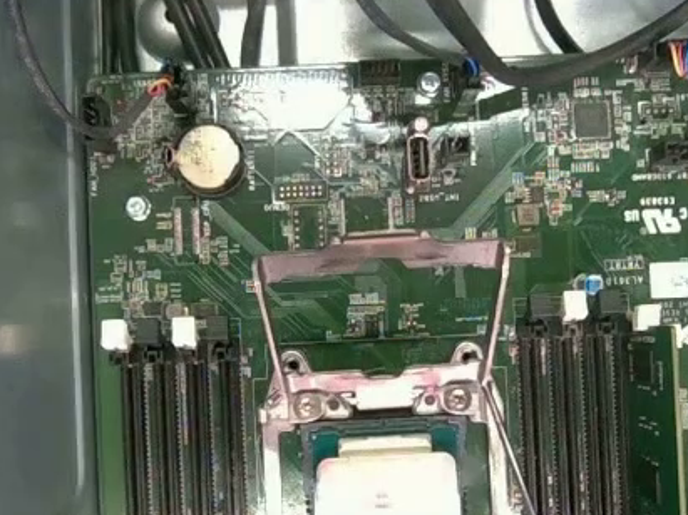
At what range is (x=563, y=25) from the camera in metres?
0.234

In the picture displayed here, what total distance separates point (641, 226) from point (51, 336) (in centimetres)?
18.5

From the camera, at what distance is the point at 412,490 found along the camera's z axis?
0.198 m

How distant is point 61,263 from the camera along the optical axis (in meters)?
0.201

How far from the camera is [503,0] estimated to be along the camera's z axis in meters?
0.236

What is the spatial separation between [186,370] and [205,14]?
121mm

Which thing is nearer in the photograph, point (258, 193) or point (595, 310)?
point (595, 310)

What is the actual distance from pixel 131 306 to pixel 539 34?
16.6cm

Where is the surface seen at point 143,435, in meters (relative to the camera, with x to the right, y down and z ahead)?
(-0.063, 0.056, 0.204)

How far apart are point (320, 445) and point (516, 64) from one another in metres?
0.138

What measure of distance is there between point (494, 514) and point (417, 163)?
11.3 cm

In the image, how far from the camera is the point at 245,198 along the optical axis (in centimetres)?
21.7

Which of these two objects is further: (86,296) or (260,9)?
(260,9)

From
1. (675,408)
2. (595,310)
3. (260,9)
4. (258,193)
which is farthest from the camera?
(260,9)

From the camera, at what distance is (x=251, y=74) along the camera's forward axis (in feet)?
0.724

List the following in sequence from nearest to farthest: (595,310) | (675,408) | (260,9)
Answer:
(675,408)
(595,310)
(260,9)

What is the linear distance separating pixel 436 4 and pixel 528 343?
0.340ft

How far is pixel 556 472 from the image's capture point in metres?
0.204

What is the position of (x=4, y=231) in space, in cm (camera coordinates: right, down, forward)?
(-8.6, -0.6, 17.0)

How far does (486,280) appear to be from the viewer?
212mm

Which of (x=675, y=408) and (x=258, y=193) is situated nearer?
(x=675, y=408)

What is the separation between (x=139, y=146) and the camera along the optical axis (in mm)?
219

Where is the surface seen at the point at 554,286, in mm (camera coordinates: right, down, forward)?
(68, 10, 212)
